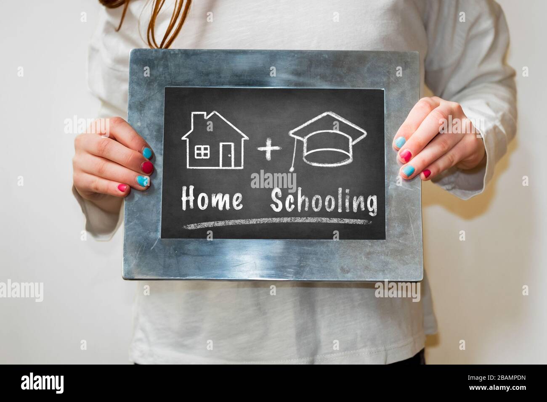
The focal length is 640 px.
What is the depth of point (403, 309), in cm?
63.2
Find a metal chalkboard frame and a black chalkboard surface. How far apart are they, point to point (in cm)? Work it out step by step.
Metal chalkboard frame: pixel (273, 252), depth ≈ 54.6 cm
Black chalkboard surface: pixel (272, 164), depth ≈ 55.2 cm
Difference in the image plane ≈ 7.6 cm
Depth difference = 55.2 - 54.6 = 0.6 cm
Distance = sqrt(difference in the image plane^2 + depth difference^2) = sqrt(7.6^2 + 0.6^2) = 7.6 cm
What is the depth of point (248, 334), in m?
0.609
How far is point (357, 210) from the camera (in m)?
0.548
